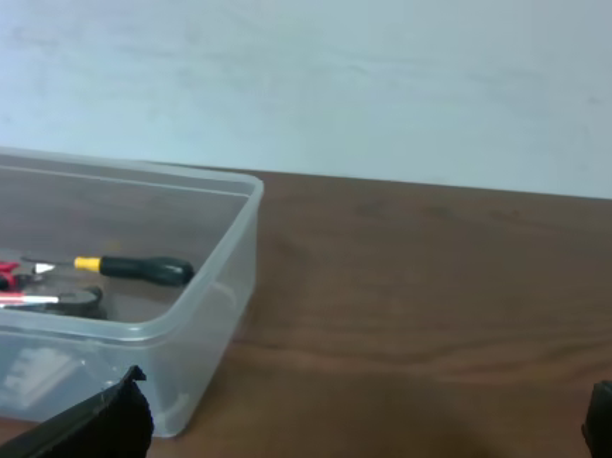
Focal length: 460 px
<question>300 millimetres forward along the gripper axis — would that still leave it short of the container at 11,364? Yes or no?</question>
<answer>no</answer>
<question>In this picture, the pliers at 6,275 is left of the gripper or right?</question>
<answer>left</answer>
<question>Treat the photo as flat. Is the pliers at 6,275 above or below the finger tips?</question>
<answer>above</answer>
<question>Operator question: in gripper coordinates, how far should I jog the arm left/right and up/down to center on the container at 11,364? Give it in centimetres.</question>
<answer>18 centimetres to the left; 8 centimetres down</answer>
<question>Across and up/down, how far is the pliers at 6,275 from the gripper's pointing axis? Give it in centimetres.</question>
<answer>29 centimetres to the left; 10 centimetres down</answer>
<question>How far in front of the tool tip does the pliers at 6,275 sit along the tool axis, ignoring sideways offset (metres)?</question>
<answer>0.25 metres</answer>
